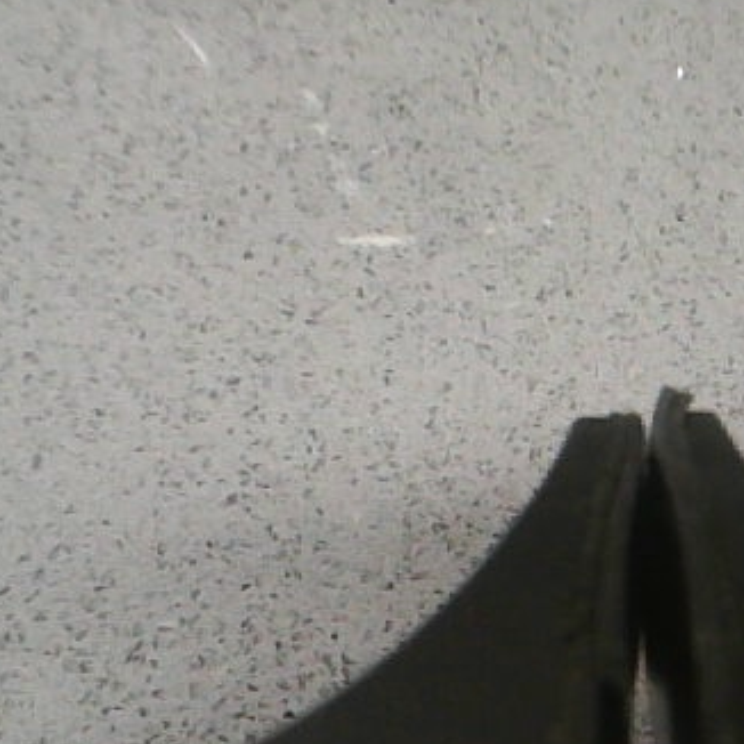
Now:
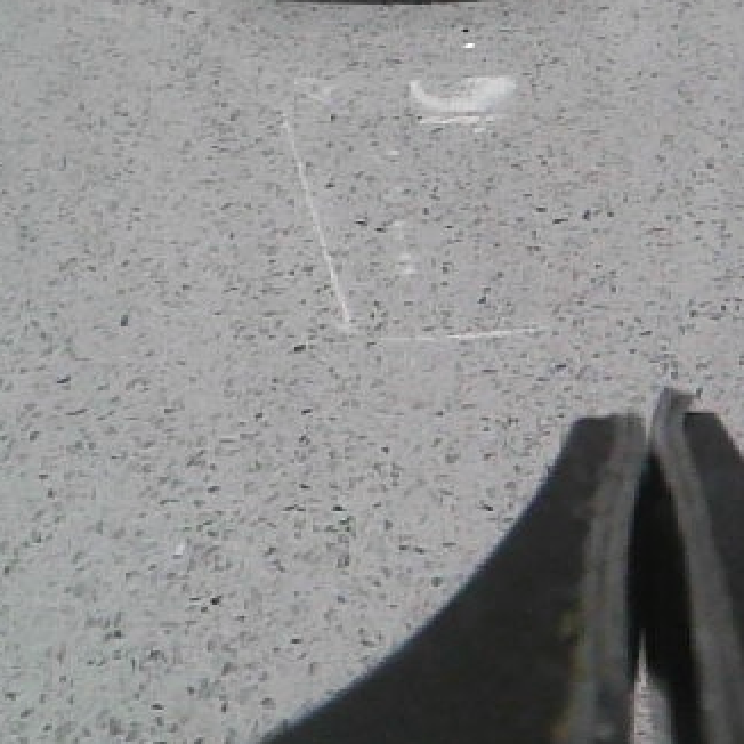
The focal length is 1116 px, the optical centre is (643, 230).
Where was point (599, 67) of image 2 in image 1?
[550, 60]
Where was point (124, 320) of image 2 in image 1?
[31, 462]
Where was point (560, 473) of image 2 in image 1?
on the gripper
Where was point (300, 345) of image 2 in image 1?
[229, 494]
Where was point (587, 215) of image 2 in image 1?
[541, 296]
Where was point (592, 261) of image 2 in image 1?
[547, 365]
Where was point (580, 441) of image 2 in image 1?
on the gripper
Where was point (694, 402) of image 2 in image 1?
hidden
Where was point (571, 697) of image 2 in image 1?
on the gripper
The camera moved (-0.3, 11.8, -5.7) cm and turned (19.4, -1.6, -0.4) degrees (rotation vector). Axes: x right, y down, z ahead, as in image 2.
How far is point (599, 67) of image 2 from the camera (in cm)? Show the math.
In image 1: (550, 60)
Lens distortion: small
Without the rotation = (550, 60) rotated by (-19.4, 1.6, 0.4) degrees = (581, 441)
Disparity in y = 441 - 67 = 374 px
Pixels from centre = 441 - 230 = 211 px
Depth = (focal length · move down - pixels from centre · move ahead) / disparity = (1116 · 11.8 - 211 · (-5.7)) / 374 = (13168.8 - (-1202.7)) / 374 = 14371.5 / 374 = 38.4 cm
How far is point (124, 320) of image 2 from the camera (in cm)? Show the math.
In image 1: (31, 462)
Lens distortion: too large to triangulate
Depth by eye ≈ 29.7 cm
